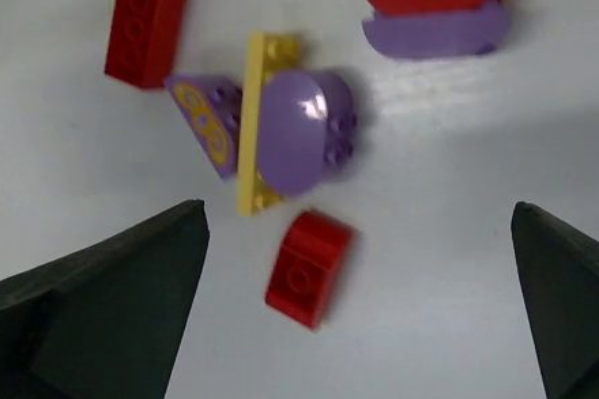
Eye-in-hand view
Query: If the purple block at (306, 124) were knocked directly away from the purple brick at (207, 100), would it slide toward the right or left edge of the picture?
Result: Right
Query: After turning the image a quarter turn clockwise, would the purple block at (306, 124) sit below or above the purple brick at (207, 100)?
Result: Below
